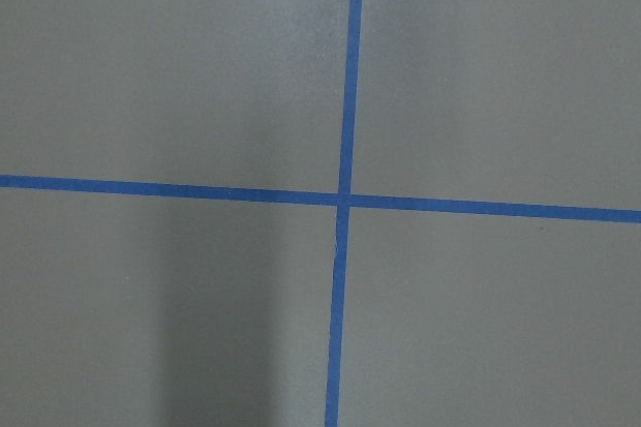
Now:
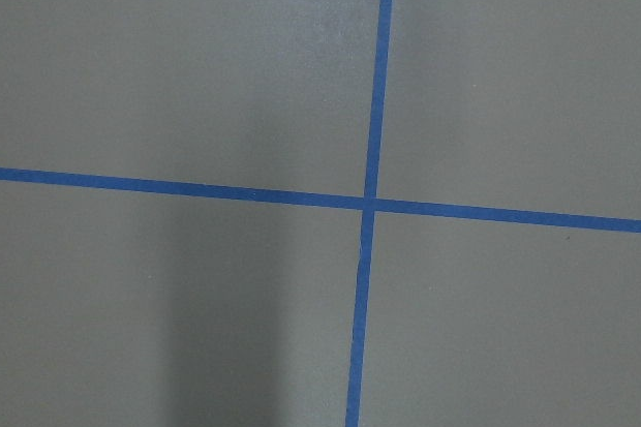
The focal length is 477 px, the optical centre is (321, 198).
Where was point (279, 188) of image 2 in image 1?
[254, 186]
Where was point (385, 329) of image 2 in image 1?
[362, 323]
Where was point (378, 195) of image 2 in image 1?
[353, 191]
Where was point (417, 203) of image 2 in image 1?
[391, 197]
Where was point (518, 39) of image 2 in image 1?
[488, 32]
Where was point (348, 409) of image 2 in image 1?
[328, 405]
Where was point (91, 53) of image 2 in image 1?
[65, 57]
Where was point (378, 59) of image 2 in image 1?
[350, 56]
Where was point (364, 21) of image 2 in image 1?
[335, 18]
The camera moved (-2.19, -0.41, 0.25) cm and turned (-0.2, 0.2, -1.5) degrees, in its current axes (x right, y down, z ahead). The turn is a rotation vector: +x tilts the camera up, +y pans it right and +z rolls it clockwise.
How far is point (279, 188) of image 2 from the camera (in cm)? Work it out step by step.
In image 1: (254, 186)
Lens distortion: small
Corrected for the turn = (254, 186) rotated by (0.2, -0.2, 1.5) degrees = (253, 183)
Shift in x = 253 − 279 = -26 px
Pixels from centre = 253 − 321 = -68 px
Depth = (focal length × move right − pixels from centre × move ahead) / shift = (477 × (-2.19) − (-68) × 0.25) / (-26) = (-1044.63 − (-17)) / (-26) = -1027.63 / (-26) = 39.5 cm
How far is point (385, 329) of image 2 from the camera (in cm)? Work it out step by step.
In image 1: (362, 323)
Lens distortion: small
Corrected for the turn = (362, 323) rotated by (0.2, -0.2, 1.5) degrees = (357, 322)
Shift in x = 357 − 385 = -28 px
Pixels from centre = 357 − 321 = 36 px
Depth = (focal length × move right − pixels from centre × move ahead) / shift = (477 × (-2.19) − 36 × 0.25) / (-28) = (-1044.63 − 9) / (-28) = -1053.63 / (-28) = 37.6 cm
